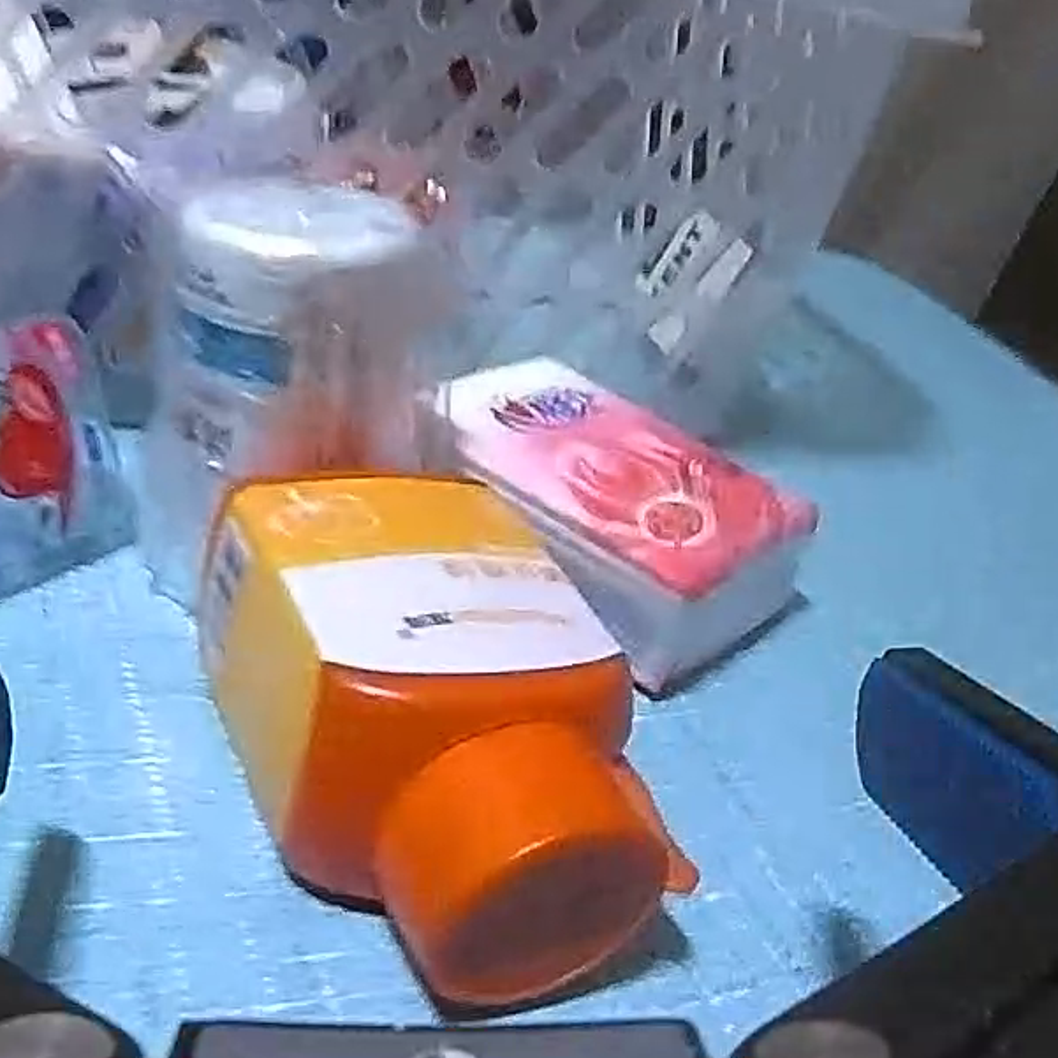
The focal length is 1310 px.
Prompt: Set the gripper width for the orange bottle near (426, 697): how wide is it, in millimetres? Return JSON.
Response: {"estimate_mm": 51}

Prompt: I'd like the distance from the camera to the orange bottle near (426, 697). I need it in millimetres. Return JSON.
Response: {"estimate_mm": 153}

